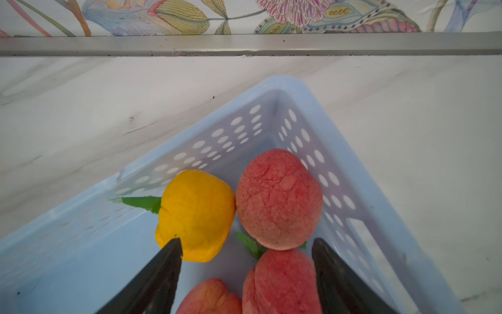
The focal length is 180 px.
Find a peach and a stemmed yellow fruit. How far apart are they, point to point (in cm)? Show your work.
Peach: at (279, 193), depth ≈ 10.7 cm
Stemmed yellow fruit: at (197, 203), depth ≈ 11.4 cm
Gap in the image plane ≈ 5.2 cm
Depth gap = 11.4 − 10.7 = 0.7 cm
Distance = √(gap in the image plane² + depth gap²) = √(5.2² + 0.7²) = 5.2 cm
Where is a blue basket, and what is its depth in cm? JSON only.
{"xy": [74, 255], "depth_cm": 17.0}
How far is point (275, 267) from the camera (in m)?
0.120
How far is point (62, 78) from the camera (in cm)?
22.1
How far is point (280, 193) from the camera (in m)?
0.107
